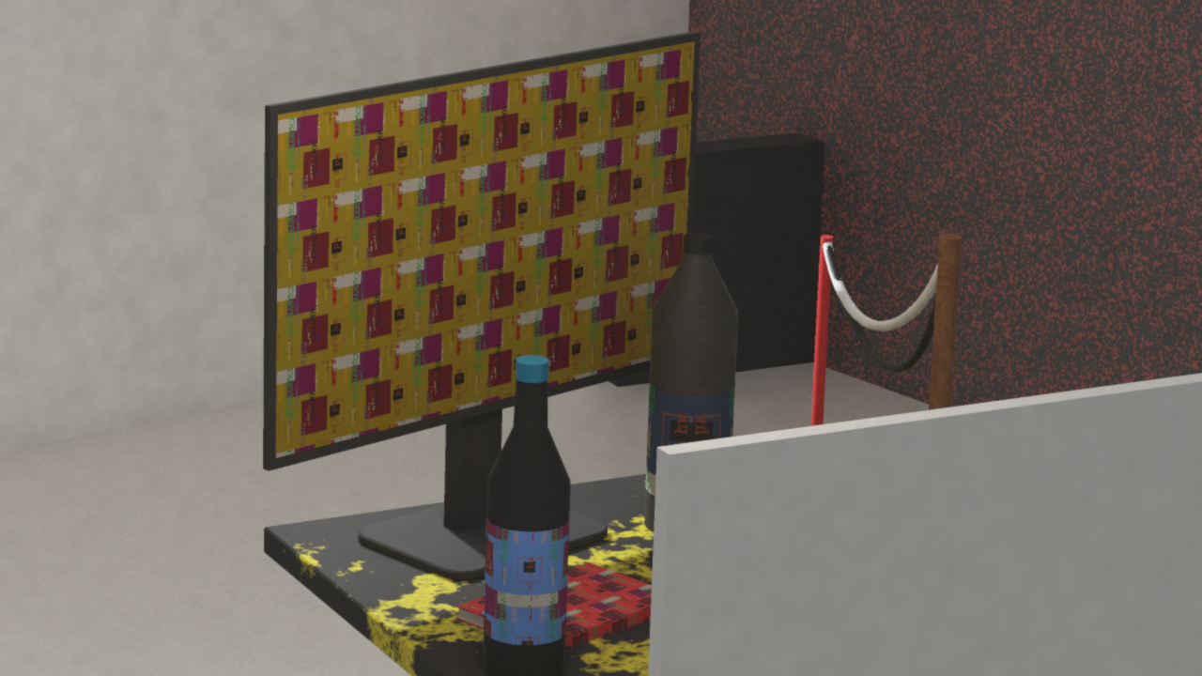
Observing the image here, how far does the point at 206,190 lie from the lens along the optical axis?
20.479 feet

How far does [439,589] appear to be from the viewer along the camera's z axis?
11.268 ft

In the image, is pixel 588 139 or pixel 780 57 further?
pixel 780 57

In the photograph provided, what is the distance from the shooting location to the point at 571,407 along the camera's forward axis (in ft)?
21.160

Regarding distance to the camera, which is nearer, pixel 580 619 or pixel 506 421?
pixel 580 619

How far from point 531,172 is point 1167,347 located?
276.4 cm

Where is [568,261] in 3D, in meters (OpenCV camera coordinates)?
(-0.033, -0.078, 3.569)

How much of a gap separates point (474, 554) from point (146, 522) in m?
2.360

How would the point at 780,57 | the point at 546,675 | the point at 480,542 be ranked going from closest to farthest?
the point at 546,675
the point at 480,542
the point at 780,57

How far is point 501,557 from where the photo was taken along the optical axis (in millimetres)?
3175

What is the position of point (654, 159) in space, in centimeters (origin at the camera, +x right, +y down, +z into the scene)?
(5.6, -18.6, 362.6)

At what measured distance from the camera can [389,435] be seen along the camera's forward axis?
3445mm

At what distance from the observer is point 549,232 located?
3.540m

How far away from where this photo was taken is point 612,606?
3366 millimetres

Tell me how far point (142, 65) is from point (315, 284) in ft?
9.328

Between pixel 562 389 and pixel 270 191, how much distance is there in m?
0.476

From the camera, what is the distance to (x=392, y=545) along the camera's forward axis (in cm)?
352.1

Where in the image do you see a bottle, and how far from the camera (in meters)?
(690, 359), 3.541 meters
